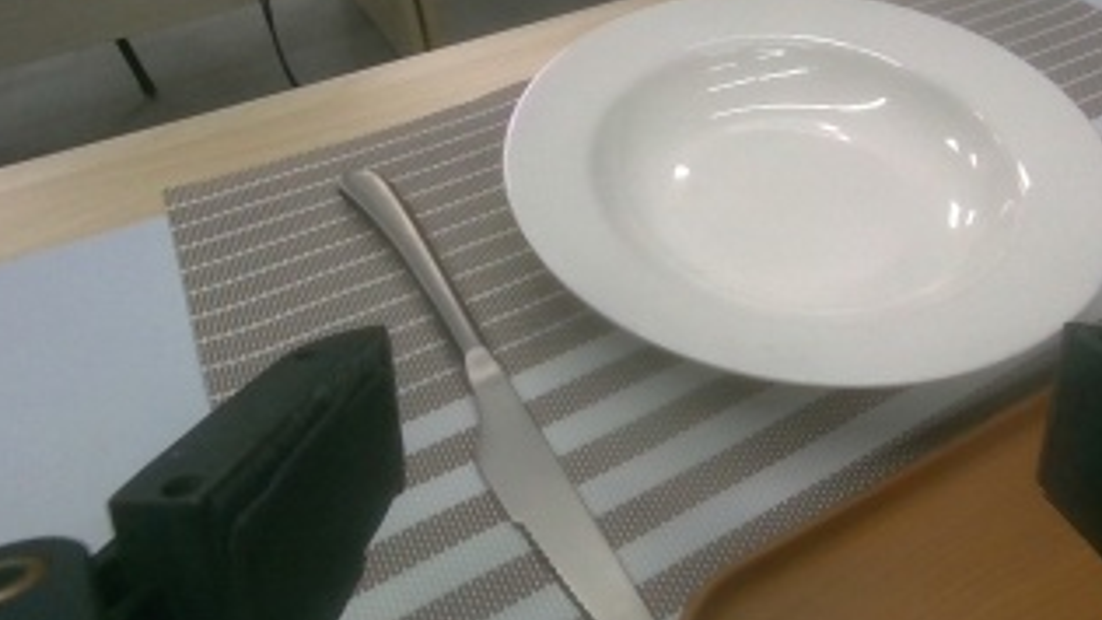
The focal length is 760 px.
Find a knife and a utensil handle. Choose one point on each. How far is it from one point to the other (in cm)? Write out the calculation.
Knife: at (519, 467), depth ≈ 22.0 cm
Utensil handle: at (365, 190), depth ≈ 29.0 cm
Offset in the image plane ≈ 11.5 cm
Depth offset = 29.0 − 22.0 = 7.0 cm
Total distance = √(offset in the image plane² + depth offset²) = √(11.5² + 7.0²) = 13.5 cm
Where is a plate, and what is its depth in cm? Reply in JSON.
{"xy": [813, 190], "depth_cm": 29.2}
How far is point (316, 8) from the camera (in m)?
1.688
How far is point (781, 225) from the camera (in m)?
0.280
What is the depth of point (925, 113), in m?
0.303
